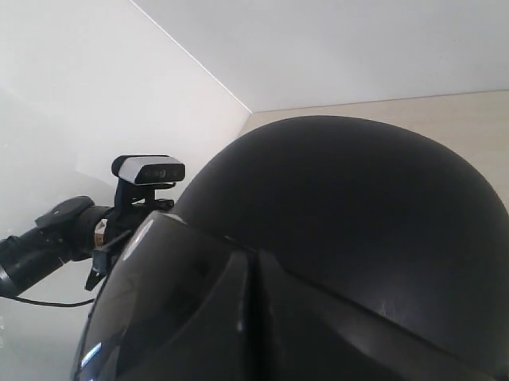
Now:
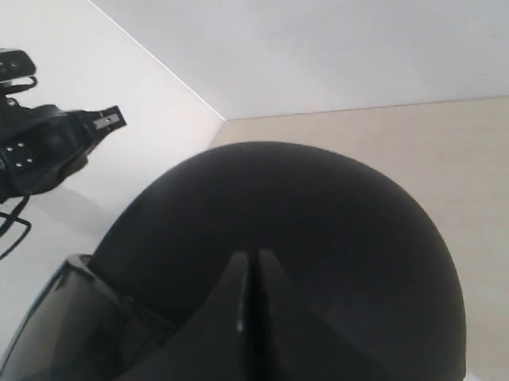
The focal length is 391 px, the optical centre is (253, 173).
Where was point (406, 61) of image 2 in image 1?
[446, 51]
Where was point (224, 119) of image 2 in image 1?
[251, 111]
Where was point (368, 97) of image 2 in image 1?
[404, 88]
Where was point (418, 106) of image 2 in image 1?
[456, 97]
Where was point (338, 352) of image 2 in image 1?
on the gripper
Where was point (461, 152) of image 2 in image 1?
[501, 142]
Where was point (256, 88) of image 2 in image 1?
[288, 80]
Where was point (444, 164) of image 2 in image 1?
[483, 154]
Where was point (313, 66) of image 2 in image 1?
[349, 57]
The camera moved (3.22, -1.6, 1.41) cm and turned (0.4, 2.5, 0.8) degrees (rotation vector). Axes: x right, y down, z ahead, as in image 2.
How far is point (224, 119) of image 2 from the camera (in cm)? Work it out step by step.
Match in image 1: (251, 111)
Lens distortion: small
Corrected for the turn = (251, 111) rotated by (-0.4, -2.5, -0.8) degrees = (233, 114)
Disparity in x = 233 − 224 = 9 px, too small to triangulate
Estimated depth ≈ 118.0 cm
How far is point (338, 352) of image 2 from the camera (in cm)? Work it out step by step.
Match in image 1: it moves with the camera, so can't triangulate
Estimated depth ≈ 6.7 cm
